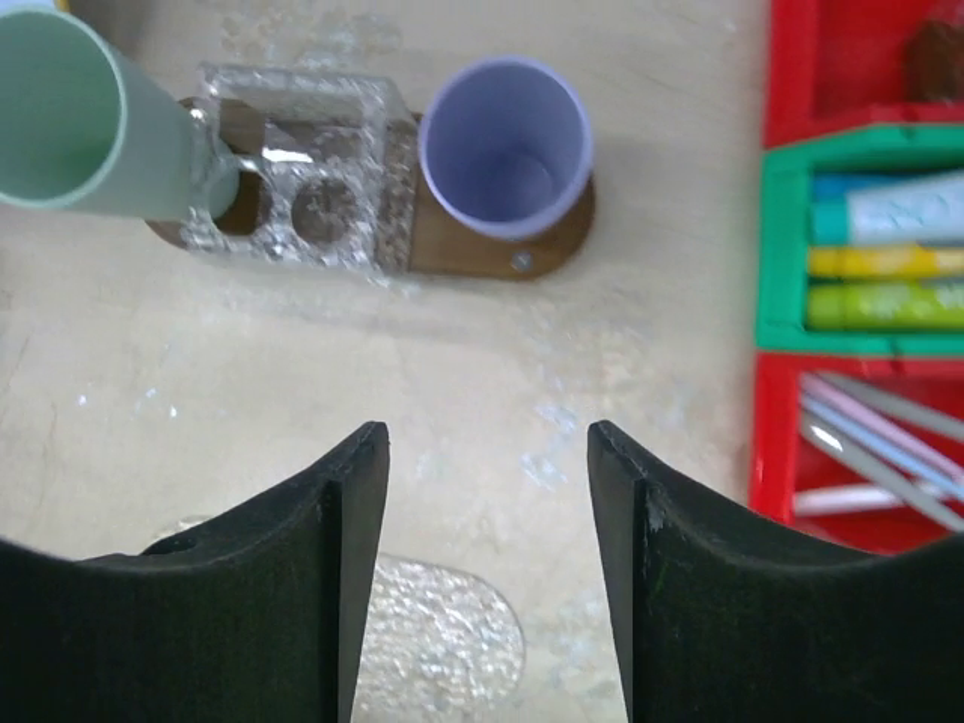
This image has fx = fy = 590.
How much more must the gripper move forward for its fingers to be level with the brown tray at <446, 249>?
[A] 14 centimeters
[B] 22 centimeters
B
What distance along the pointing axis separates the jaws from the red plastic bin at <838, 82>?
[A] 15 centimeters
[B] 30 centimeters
B
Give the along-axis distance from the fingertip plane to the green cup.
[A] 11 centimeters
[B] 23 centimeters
B
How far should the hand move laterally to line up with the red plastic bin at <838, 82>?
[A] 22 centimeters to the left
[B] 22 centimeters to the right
B
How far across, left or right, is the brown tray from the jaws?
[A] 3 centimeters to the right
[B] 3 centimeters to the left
B
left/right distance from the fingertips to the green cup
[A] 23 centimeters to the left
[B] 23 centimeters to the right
A
